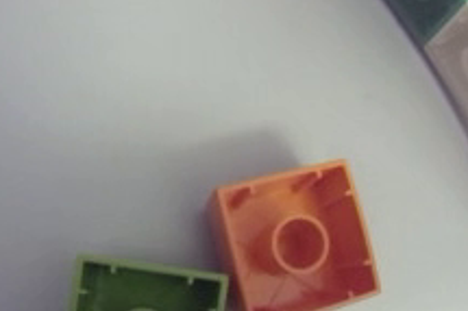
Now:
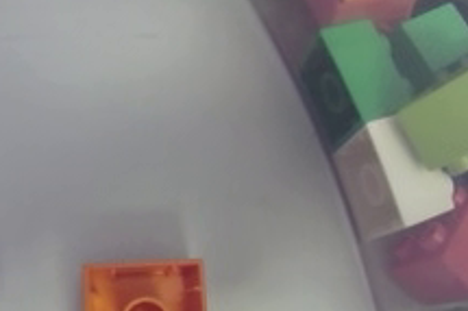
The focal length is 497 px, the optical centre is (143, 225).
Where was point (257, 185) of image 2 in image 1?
[358, 84]
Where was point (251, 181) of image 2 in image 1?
[351, 80]
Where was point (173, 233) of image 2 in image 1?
[283, 147]
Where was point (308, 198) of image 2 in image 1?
[409, 92]
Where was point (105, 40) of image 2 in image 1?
out of view
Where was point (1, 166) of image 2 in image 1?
[71, 105]
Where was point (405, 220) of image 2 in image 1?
out of view
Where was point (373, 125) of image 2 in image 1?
out of view
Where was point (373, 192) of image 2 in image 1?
out of view
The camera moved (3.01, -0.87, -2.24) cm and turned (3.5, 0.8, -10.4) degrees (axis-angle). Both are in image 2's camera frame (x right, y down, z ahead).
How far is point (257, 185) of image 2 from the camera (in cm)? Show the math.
Match in image 1: (358, 84)
Lens distortion: too large to triangulate
Depth by eye ~ 15.7 cm
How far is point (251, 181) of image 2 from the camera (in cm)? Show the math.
Match in image 1: (351, 80)
Lens distortion: too large to triangulate
Depth by eye ~ 15.7 cm
